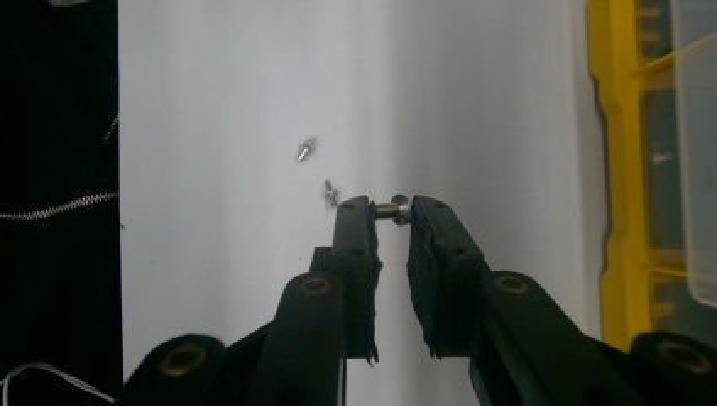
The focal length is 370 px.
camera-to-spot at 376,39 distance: 0.244 m.
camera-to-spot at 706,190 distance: 0.190 m.
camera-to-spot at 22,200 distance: 0.256 m.
